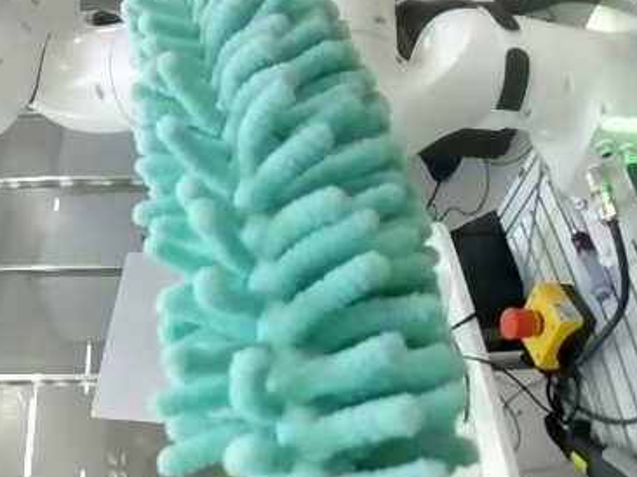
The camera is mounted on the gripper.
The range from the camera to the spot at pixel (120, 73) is 48.0 centimeters.
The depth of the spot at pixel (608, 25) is 49.7 centimeters.
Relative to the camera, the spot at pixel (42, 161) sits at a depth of 301.5 centimeters.
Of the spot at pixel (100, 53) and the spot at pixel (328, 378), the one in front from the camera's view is the spot at pixel (328, 378).
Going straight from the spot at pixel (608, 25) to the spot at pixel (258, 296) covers 50.8 centimeters.
